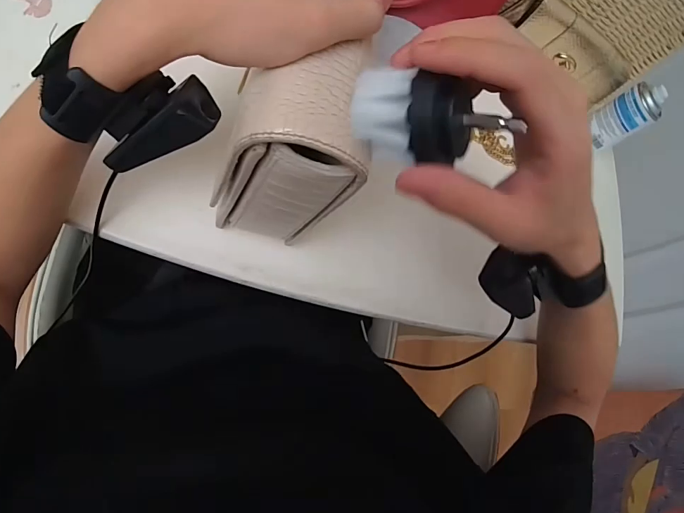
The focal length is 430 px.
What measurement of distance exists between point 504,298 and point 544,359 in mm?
146

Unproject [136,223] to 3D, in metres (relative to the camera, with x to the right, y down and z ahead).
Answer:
(-0.148, -0.022, 0.289)

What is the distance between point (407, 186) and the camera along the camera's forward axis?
174 mm

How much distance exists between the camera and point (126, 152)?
211 millimetres

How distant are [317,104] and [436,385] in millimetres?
1238

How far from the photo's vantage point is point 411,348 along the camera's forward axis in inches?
51.32

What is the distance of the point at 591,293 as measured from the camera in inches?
9.92

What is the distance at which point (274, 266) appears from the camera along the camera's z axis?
322 millimetres

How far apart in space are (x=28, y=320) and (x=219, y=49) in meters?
0.465

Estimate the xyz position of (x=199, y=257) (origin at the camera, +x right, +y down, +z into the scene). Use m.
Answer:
(-0.104, 0.001, 0.304)

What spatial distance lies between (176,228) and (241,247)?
50mm

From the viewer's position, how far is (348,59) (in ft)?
0.618

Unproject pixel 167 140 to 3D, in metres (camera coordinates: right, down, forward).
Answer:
(-0.090, -0.061, 0.209)

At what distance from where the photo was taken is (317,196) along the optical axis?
0.220m

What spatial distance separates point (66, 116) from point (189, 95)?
0.062m

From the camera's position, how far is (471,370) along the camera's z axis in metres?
1.285

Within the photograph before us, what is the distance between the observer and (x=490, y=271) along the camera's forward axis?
265mm
